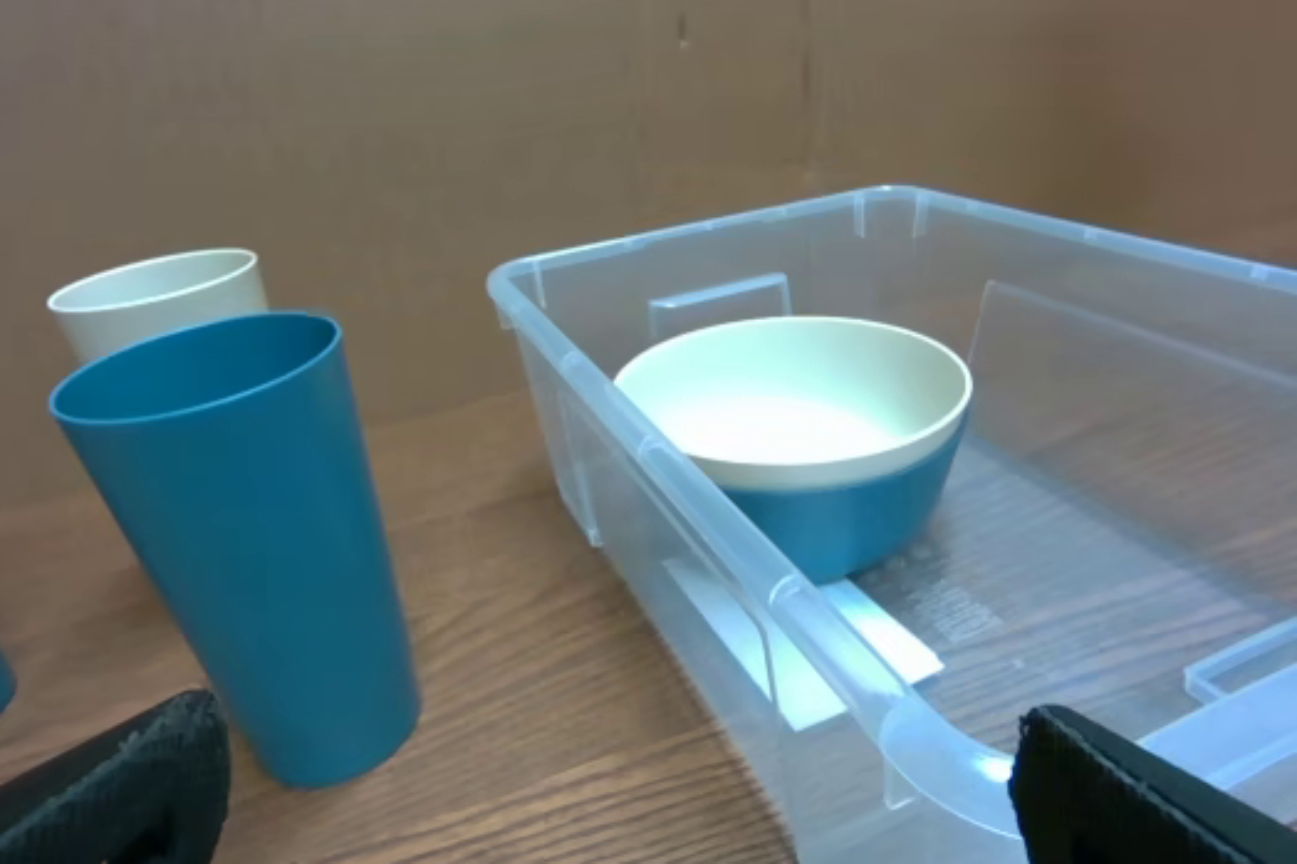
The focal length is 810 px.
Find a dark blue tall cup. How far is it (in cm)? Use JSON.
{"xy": [209, 419], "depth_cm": 22.9}
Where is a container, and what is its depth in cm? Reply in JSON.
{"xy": [1154, 573], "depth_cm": 36.3}
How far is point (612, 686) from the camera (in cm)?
34.5
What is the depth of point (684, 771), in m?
0.302
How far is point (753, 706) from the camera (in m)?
0.265
